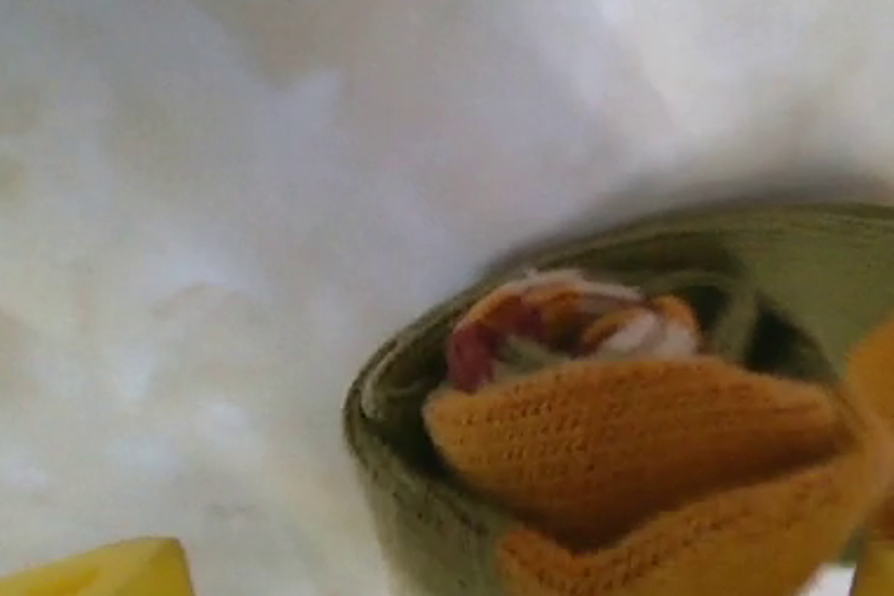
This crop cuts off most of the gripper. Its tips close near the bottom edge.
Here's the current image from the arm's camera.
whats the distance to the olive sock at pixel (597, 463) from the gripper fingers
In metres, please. 0.018
